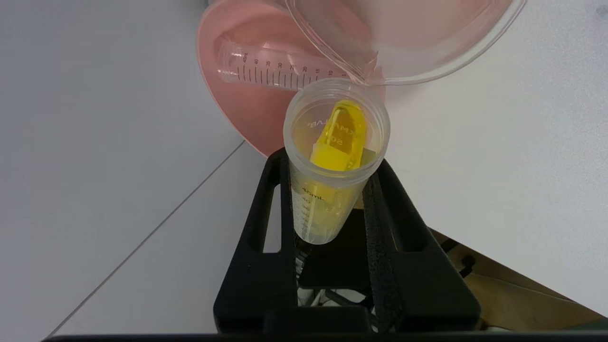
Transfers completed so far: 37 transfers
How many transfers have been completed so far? 37 transfers
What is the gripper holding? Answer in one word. Cup
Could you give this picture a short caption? A black gripper holds a translucent cup with a yellow object inside, above a pale surface with a pink dish.
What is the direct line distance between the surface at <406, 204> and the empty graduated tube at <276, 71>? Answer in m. 0.166
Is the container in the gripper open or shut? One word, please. Open
